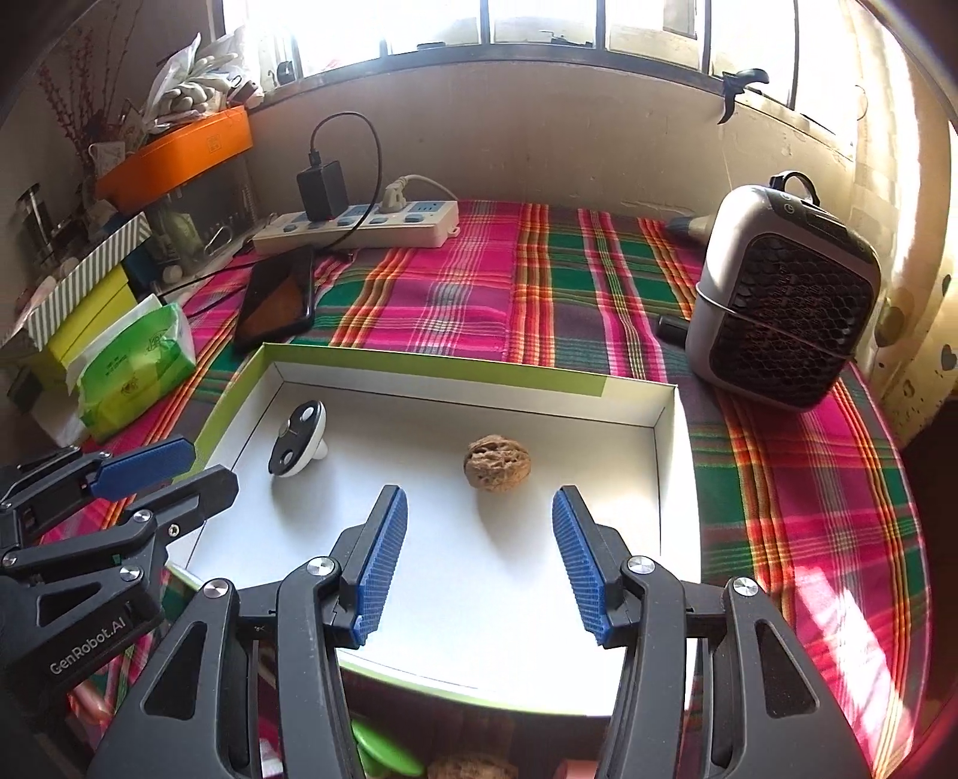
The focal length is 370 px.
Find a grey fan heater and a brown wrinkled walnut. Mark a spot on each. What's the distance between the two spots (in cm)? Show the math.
Grey fan heater: pixel (770, 301), depth ≈ 14.5 cm
Brown wrinkled walnut: pixel (497, 464), depth ≈ 15.5 cm
Offset in the image plane ≈ 16.8 cm
Depth offset = 15.5 - 14.5 = 1.0 cm
Total distance = √(offset in the image plane² + depth offset²) = √(16.8² + 1.0²) = 16.8 cm
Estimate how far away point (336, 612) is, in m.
0.066
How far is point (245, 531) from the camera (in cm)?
15.9
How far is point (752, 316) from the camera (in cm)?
15.5
